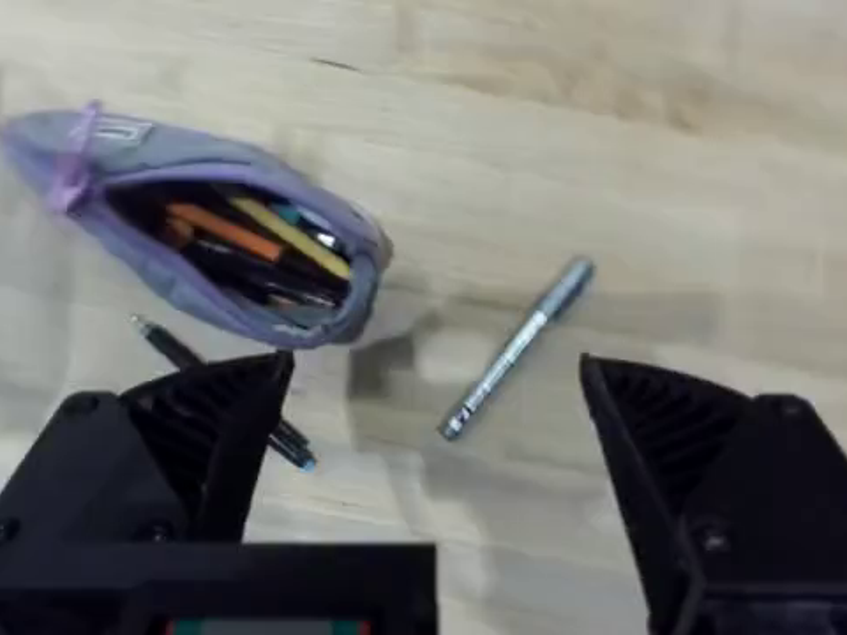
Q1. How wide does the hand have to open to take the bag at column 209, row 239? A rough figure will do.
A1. 86 millimetres

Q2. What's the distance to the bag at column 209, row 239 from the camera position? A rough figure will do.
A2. 378 millimetres

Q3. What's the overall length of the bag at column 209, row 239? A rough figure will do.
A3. 224 millimetres

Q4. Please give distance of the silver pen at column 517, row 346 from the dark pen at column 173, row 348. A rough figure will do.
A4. 215 millimetres

